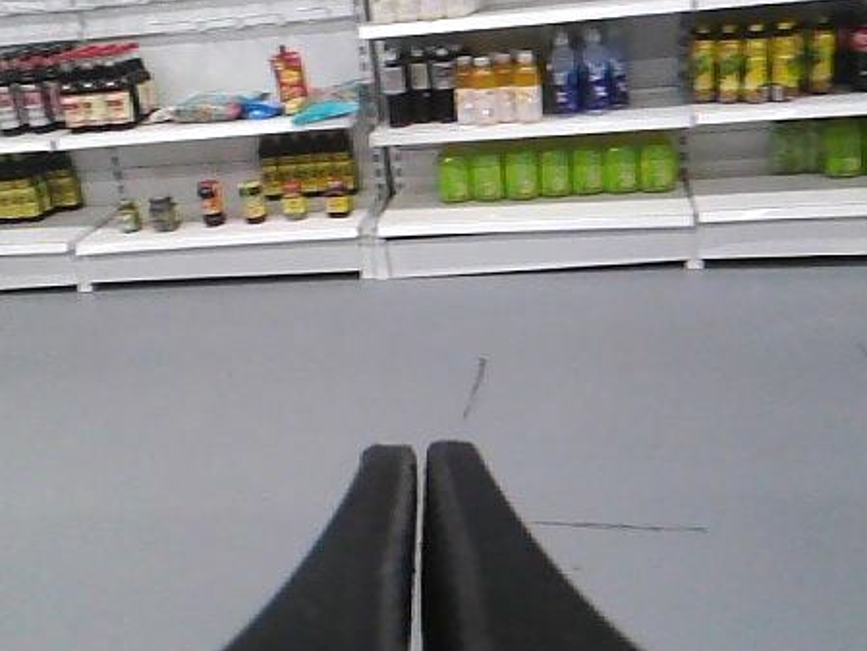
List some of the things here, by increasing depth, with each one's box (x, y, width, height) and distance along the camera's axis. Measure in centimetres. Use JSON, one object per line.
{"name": "orange juice bottle", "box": [512, 50, 31, 74], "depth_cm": 256.1}
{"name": "orange juice bottle", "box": [471, 56, 27, 70], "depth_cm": 258.4}
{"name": "green bottle", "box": [438, 149, 33, 54], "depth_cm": 261.0}
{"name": "green bottle", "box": [821, 118, 42, 60], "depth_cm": 262.6}
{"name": "green bottle", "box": [639, 137, 39, 56], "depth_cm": 268.5}
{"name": "small jar", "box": [322, 180, 31, 38], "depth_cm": 268.9}
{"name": "small jar", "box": [282, 182, 25, 38], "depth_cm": 270.9}
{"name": "green bottle", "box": [602, 141, 37, 52], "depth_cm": 271.7}
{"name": "green bottle", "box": [539, 145, 33, 52], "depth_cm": 273.3}
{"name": "small jar", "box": [238, 180, 28, 44], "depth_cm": 275.1}
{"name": "green bottle", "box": [504, 143, 37, 58], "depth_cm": 276.3}
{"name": "small jar", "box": [149, 195, 31, 37], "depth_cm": 276.9}

